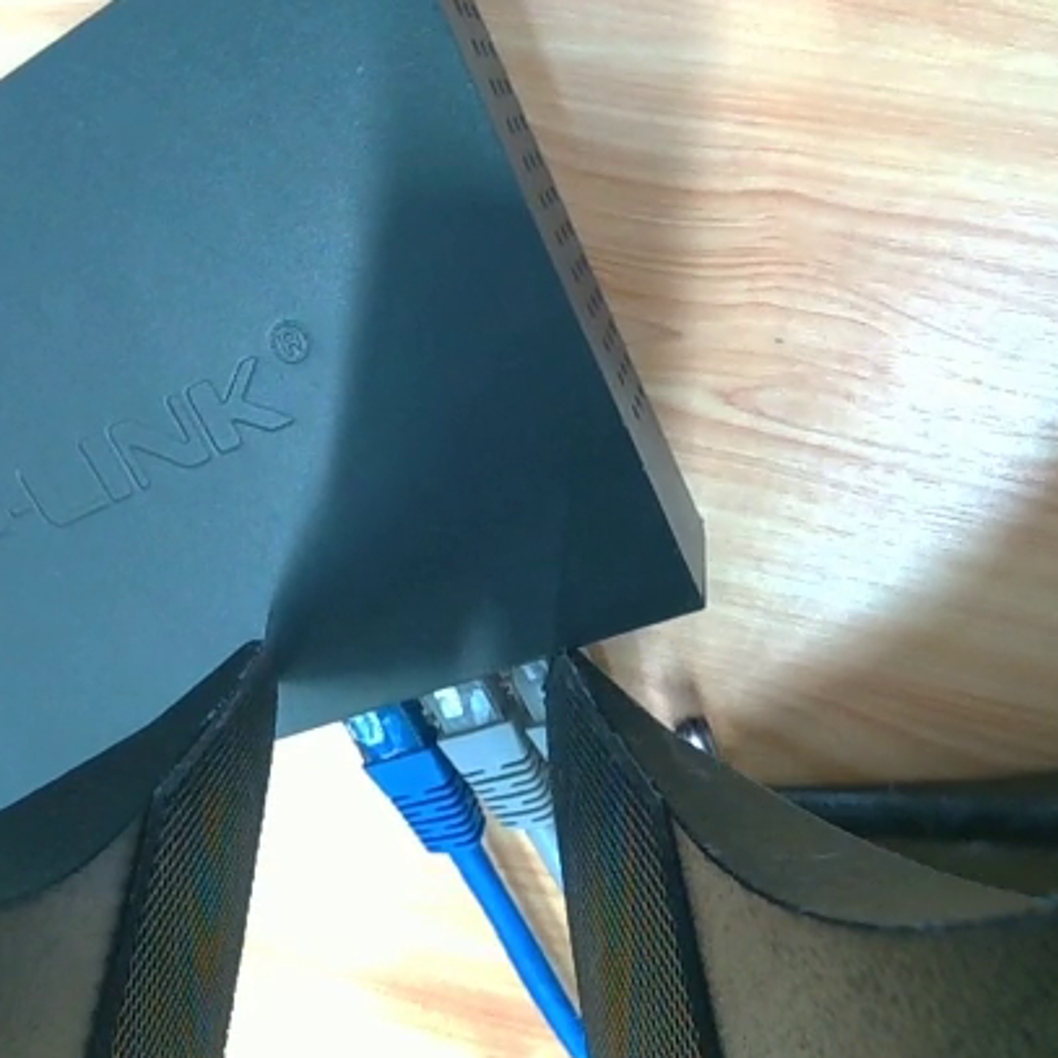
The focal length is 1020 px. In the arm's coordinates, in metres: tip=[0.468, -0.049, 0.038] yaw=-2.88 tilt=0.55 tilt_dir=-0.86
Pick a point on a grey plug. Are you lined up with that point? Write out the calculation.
Grey plug: pixel (495, 749)
Spot straight below the gripper: (410, 666)
Offset right in the image ~ 0.011 m
Offset up in the image ~ -0.016 m
Image right, in the arm's axes = (cos(yaw), sin(yaw)) = (cos(-2.88), sin(-2.88)) = (-0.966, -0.259)
Image up, in the arm's axes = (-sin(yaw), cos(yaw)) = (0.259, -0.966)
Move = offset right * image right + offset up * image up = 0.011 * (-0.966, -0.259) + (-0.016) * (0.259, -0.966) = (-0.015, 0.013) m
Target = tip + move = (0.468, -0.049) + (-0.015, 0.013) = (0.453, -0.036) m
Distance to move = sqrt((-0.015)**2 + 0.013**2) = 0.01985 m
Lined up (within 0.02 m)? 0.01985 < 0.02, so yes
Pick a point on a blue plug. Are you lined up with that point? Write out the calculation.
Blue plug: pixel (406, 768)
Spot straight below the gripper: (410, 666)
Offset right in the image ~ -0.003 m
Offset up in the image ~ -0.022 m
Image right, in the arm's axes = (cos(yaw), sin(yaw)) = (cos(-2.88), sin(-2.88)) = (-0.966, -0.259)
Image up, in the arm's axes = (-sin(yaw), cos(yaw)) = (0.259, -0.966)
Move = offset right * image right + offset up * image up = -0.003 * (-0.966, -0.259) + (-0.022) * (0.259, -0.966) = (-0.003, 0.022) m
Target = tip + move = (0.468, -0.049) + (-0.003, 0.022) = (0.465, -0.027) m
Distance to move = sqrt((-0.003)**2 + 0.022**2) = 0.022 m
Lined up (within 0.02 m)? 0.022 >= 0.02, so no
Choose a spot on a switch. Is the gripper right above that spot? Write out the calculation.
Switch: pixel (167, 391)
Spot straight below the gripper: (410, 666)
Offset right in the image ~ -0.033 m
Offset up in the image ~ 0.041 m
Image right, in the arm's axes = (cos(yaw), sin(yaw)) = (cos(-2.88), sin(-2.88)) = (-0.966, -0.259)
Image up, in the arm's axes = (-sin(yaw), cos(yaw)) = (0.259, -0.966)
Move = offset right * image right + offset up * image up = -0.033 * (-0.966, -0.259) + 0.041 * (0.259, -0.966) = (0.042, -0.031) m
Target = tip + move = (0.468, -0.049) + (0.042, -0.031) = (0.510, -0.080) m
Distance to move = sqrt(0.042**2 + (-0.031)**2) = 0.052 m
Lined up (within 0.02 m)? 0.052 >= 0.02, so no
